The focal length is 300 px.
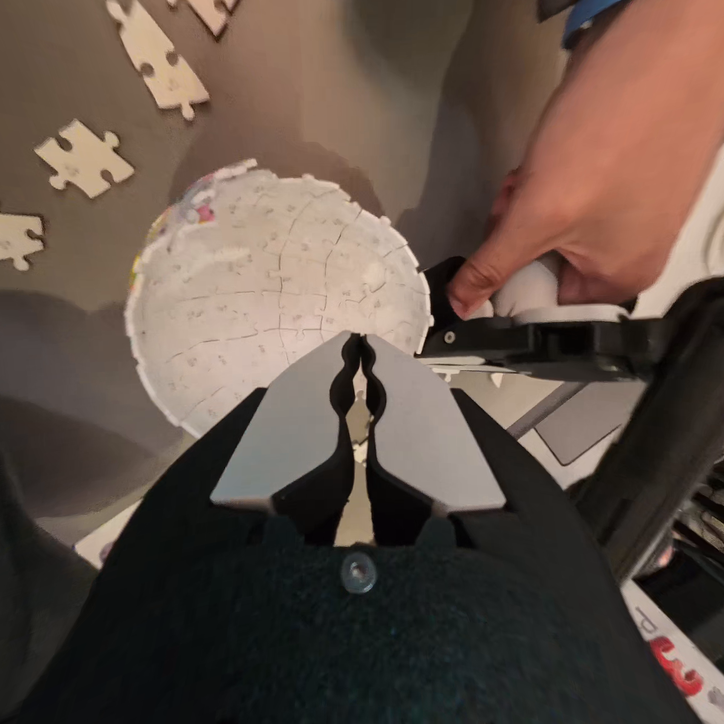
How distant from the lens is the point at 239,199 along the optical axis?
0.13 metres

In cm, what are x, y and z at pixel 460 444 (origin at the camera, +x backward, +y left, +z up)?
(-7.7, -2.5, -2.1)

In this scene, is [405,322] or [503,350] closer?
[503,350]

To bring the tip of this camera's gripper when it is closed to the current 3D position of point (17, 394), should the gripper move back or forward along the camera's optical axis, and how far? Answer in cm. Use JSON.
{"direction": "forward", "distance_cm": 4.9}

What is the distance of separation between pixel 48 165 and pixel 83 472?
0.20m

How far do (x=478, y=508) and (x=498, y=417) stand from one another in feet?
0.87

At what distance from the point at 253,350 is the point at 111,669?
0.16m

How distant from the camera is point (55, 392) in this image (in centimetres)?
19.7

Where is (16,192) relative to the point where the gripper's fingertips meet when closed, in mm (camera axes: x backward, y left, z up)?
(-11, 175, 76)

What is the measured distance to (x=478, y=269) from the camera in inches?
5.77

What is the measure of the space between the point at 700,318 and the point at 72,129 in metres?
0.28

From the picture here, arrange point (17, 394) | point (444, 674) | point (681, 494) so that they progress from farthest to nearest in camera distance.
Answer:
1. point (17, 394)
2. point (681, 494)
3. point (444, 674)

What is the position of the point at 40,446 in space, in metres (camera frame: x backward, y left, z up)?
(-0.209, 0.221, -0.058)

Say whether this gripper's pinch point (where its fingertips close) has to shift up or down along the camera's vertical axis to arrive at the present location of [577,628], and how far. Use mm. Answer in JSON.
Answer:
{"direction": "down", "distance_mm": 49}

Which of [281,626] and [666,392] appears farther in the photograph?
[666,392]

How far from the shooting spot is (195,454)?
2.86 inches

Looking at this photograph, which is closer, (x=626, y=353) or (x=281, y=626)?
(x=281, y=626)

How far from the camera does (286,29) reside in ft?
0.50

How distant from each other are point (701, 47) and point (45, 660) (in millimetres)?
428

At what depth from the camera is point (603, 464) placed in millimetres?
117

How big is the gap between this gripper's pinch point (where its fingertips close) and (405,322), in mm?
40

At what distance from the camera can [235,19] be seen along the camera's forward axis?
148mm

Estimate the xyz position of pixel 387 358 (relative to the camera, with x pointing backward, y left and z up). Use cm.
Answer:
(-10.8, -0.9, 0.1)

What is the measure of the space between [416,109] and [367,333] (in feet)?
0.44

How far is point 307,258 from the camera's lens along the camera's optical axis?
7.14 inches

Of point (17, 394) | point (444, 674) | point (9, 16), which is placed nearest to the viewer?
point (444, 674)

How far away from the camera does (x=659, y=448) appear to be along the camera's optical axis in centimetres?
10.4
